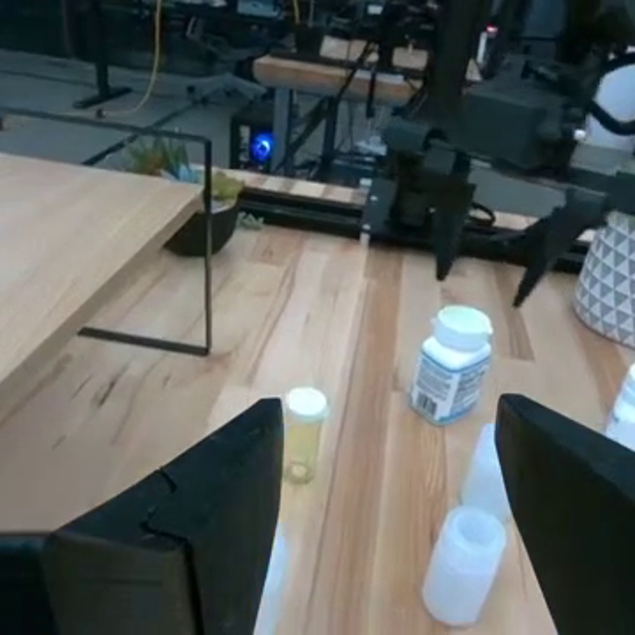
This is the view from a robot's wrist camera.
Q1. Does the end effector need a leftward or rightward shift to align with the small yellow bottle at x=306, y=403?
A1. Left.

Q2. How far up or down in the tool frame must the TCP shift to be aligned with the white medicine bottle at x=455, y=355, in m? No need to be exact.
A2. 0.11 m down.

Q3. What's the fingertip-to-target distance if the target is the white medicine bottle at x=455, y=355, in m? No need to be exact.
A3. Roughly 0.31 m.

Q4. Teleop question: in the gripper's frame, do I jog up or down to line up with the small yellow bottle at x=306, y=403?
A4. Down.

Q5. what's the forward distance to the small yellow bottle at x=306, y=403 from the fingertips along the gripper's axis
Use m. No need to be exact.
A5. Roughly 0.22 m.

